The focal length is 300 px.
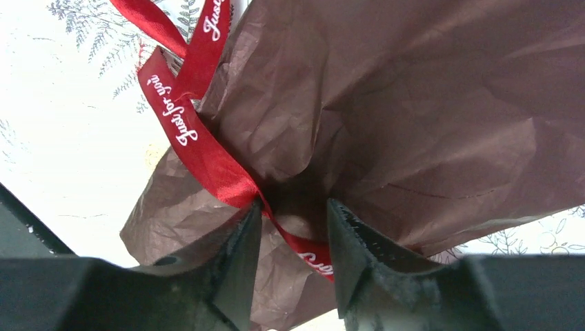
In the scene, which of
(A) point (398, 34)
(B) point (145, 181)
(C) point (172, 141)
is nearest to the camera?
(A) point (398, 34)

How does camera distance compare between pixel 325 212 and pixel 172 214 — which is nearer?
pixel 325 212

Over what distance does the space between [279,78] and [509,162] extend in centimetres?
10.0

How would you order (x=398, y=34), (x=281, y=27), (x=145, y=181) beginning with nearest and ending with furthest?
(x=398, y=34) < (x=281, y=27) < (x=145, y=181)

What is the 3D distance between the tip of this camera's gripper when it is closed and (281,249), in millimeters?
26

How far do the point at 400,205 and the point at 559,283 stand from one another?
4.18 inches

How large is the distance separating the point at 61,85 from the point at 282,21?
0.197m

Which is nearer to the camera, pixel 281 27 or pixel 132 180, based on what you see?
pixel 281 27

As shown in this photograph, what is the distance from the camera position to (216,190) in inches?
5.55

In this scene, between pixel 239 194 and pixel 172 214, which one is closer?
pixel 239 194

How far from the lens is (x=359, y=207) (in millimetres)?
139

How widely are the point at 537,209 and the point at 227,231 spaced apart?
129 millimetres

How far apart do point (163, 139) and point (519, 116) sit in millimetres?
204

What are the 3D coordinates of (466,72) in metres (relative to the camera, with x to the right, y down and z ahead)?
(0.061, -0.034, 0.105)

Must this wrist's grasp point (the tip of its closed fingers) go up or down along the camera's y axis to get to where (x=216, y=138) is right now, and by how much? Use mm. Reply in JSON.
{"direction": "up", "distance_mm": 33}

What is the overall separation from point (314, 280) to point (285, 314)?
0.031 meters

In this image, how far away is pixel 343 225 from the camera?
105 mm

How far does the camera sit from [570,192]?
0.401ft

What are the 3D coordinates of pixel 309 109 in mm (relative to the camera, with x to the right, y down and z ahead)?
(6, -24, 120)

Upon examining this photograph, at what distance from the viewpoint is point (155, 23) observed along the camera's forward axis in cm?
15.5

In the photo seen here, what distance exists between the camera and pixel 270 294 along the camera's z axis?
0.542ft

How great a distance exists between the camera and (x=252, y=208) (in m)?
0.126

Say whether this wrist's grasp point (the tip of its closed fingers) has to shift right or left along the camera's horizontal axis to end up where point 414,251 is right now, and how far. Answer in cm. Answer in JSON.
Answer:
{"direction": "right", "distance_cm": 5.9}

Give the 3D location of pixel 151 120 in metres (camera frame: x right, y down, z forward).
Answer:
(-0.102, -0.034, 0.210)

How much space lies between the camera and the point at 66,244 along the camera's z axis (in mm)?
247

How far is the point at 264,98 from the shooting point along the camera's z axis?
0.132 metres

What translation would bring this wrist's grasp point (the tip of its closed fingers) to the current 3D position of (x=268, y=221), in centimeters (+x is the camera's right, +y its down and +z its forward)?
(-1.3, 0.8, 0.1)
